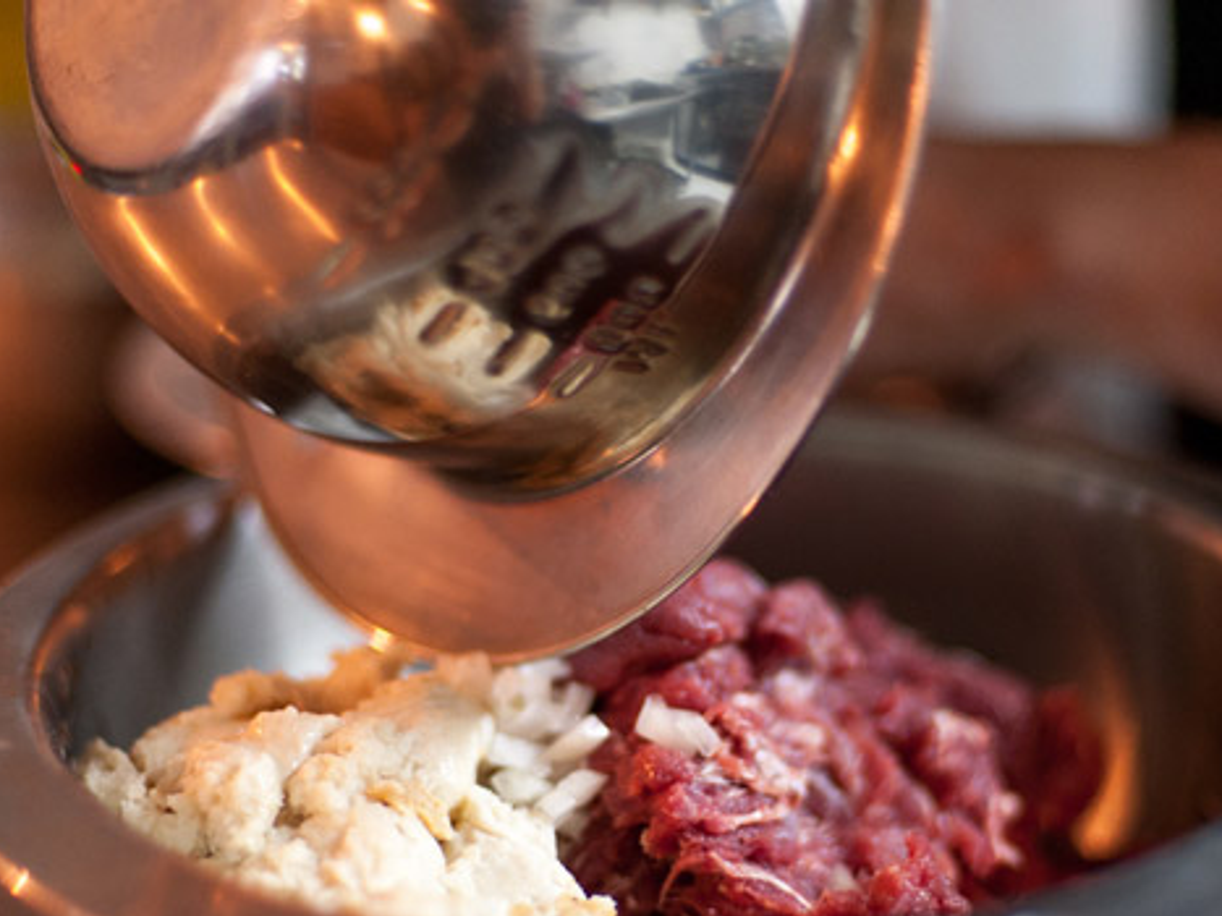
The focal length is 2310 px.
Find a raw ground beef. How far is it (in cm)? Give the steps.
Pixel: (820, 770)
Edges: (595, 755), (1092, 791)
Size in pixels = sqrt((1092 - 595)**2 + (791 - 755)**2) = 498 px
Real size ~ 10.6 cm
Depth = focal length * real size / size in pixels = 2310 * 10.6 / 498 = 49.2 cm
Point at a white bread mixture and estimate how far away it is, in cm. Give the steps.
Pixel: (383, 796)
Edges: (79, 760), (582, 817)
Size in pixels = sqrt((582 - 79)**2 + (817 - 760)**2) = 506 px
Real size ~ 9.6 cm
Depth = focal length * real size / size in pixels = 2310 * 9.6 / 506 = 43.8 cm
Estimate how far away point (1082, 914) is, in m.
0.364
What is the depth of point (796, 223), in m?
0.471
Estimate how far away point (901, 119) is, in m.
0.474
